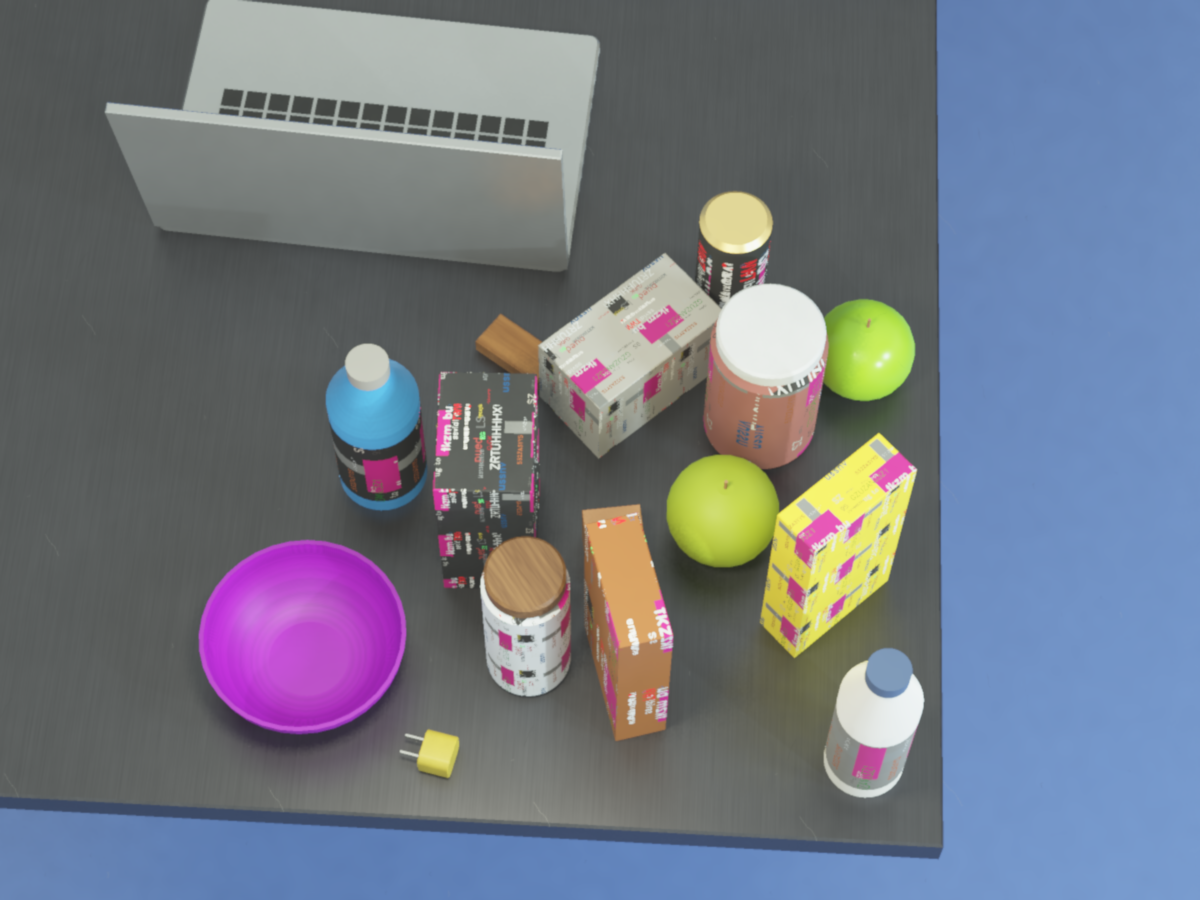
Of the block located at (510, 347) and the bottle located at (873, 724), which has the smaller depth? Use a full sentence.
From the camera's viewpoint, the closer of the block located at (510, 347) and the bottle located at (873, 724) is the bottle.
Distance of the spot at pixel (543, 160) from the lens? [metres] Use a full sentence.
Relative to the camera, the spot at pixel (543, 160) sits at a depth of 1.79 m.
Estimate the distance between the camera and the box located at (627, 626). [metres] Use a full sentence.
From where the picture was taken, the box located at (627, 626) is about 1.66 m away.
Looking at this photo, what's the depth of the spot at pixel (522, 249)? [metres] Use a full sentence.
From the lens, the spot at pixel (522, 249) is about 1.95 m away.
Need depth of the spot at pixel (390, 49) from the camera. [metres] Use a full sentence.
The distance between the camera and the spot at pixel (390, 49) comes out to 2.07 m.
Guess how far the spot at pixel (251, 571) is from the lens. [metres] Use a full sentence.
The range from the camera to the spot at pixel (251, 571) is 1.83 m.
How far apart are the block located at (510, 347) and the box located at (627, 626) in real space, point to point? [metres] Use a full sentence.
As the crow flies, the block located at (510, 347) to the box located at (627, 626) is 0.35 m.
